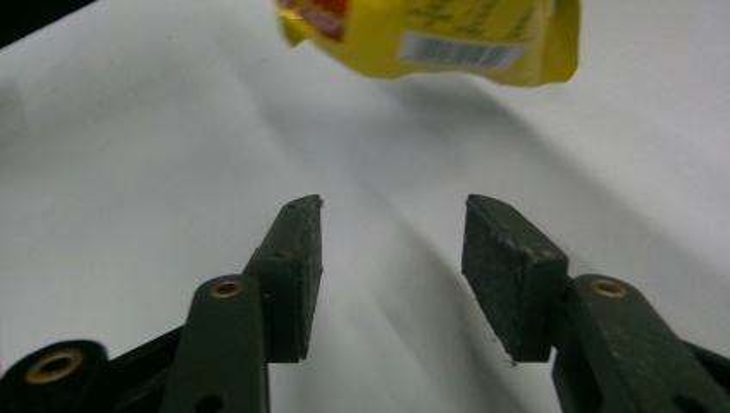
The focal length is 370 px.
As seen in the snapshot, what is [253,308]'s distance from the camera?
2.51 inches

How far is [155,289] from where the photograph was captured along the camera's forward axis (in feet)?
0.475

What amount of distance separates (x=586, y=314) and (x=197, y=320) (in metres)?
0.065

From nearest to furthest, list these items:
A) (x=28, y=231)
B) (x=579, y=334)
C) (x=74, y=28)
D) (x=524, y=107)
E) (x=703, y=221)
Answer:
(x=579, y=334) → (x=703, y=221) → (x=524, y=107) → (x=28, y=231) → (x=74, y=28)

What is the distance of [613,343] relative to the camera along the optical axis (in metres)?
0.055

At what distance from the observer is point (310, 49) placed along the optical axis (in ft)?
0.696

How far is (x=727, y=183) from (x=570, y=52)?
0.065 meters

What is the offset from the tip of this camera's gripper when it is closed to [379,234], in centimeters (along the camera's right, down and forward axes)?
(-0.3, 0.2, 2.4)

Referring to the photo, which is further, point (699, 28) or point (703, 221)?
point (699, 28)

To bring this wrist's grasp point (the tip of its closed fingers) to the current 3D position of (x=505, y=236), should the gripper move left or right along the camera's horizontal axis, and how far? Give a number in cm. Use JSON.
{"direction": "right", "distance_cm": 2.1}

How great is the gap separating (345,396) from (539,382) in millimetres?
54

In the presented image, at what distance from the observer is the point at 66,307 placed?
0.150m

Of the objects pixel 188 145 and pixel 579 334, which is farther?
pixel 188 145

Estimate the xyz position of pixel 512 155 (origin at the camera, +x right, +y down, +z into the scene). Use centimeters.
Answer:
(5.7, -2.0, 14.3)

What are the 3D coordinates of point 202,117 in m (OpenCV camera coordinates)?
(-0.086, -0.048, 0.198)

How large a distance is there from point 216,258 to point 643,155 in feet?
0.530

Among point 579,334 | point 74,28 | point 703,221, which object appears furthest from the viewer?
point 74,28

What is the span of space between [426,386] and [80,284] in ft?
0.477

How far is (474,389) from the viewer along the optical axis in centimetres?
10.3

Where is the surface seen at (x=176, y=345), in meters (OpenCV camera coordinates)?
(-0.033, 0.024, 0.065)

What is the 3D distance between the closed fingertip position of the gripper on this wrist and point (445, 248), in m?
0.025

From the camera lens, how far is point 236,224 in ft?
0.503

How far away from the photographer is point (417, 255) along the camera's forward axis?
5.07 inches

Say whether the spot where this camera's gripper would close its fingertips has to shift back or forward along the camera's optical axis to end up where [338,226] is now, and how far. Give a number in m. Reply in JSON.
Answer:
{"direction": "forward", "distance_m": 0.030}

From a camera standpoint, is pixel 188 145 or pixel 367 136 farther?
pixel 188 145

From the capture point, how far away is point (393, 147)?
0.520 ft
